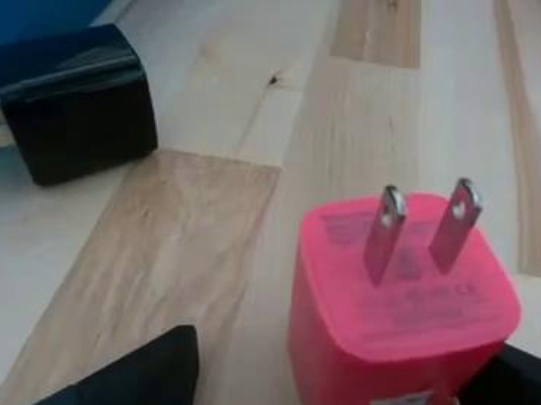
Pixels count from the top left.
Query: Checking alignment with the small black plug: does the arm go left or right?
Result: Left
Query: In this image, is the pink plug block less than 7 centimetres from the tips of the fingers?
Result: Yes
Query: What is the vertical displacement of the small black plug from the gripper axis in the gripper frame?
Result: 5.3 centimetres up
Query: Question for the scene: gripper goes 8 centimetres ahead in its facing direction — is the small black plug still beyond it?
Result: No
